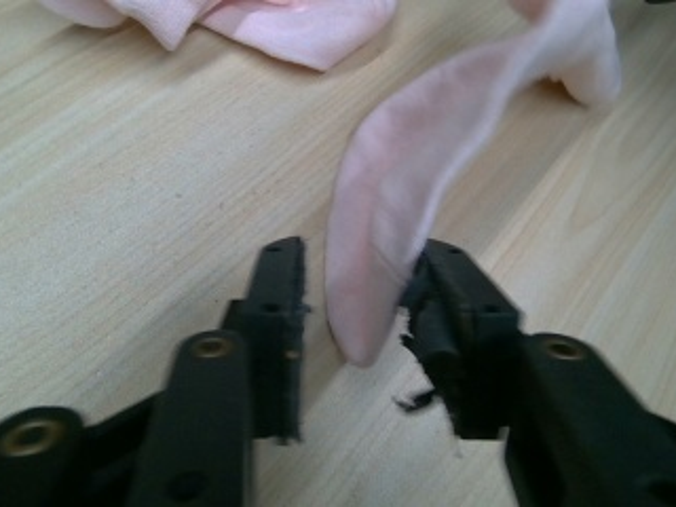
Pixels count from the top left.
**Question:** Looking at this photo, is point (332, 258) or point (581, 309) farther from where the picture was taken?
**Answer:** point (581, 309)

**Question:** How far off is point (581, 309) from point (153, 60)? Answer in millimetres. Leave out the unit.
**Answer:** 165

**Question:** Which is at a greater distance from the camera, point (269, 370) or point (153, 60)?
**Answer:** point (153, 60)

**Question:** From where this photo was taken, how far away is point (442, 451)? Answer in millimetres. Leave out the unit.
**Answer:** 126

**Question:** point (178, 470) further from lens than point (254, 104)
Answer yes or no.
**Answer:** no

